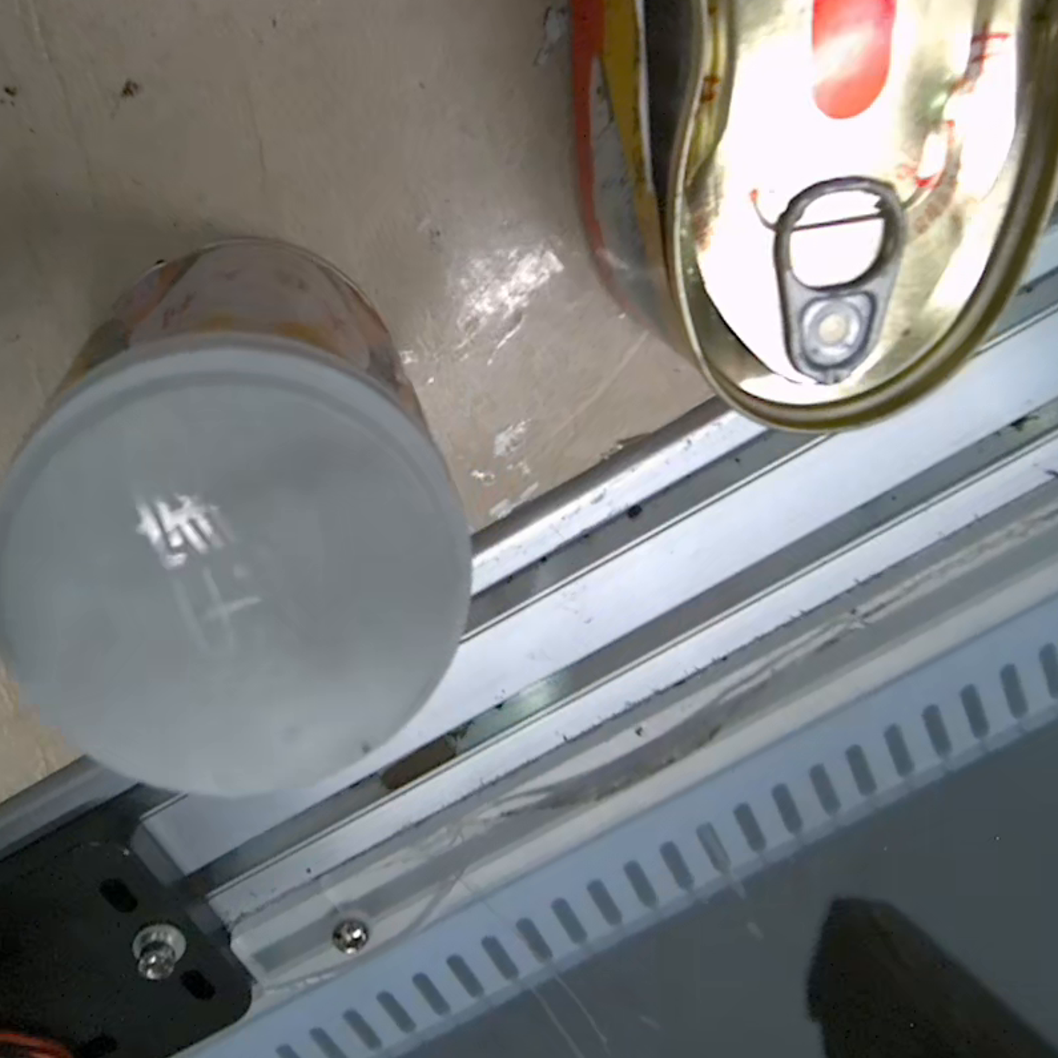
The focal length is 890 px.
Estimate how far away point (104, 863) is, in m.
0.21
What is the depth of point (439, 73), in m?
0.17
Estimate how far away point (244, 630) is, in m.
0.12
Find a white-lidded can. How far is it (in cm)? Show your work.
Pixel: (226, 555)
Edge pixels: (49, 409), (449, 662)
Size in the image = √((449 - 49)² + (662 - 409)²) = 473 px
Physical size ≈ 6.2 cm
Depth = focal length · physical size / size in the image = 890 · 6.2 / 473 = 11.7 cm
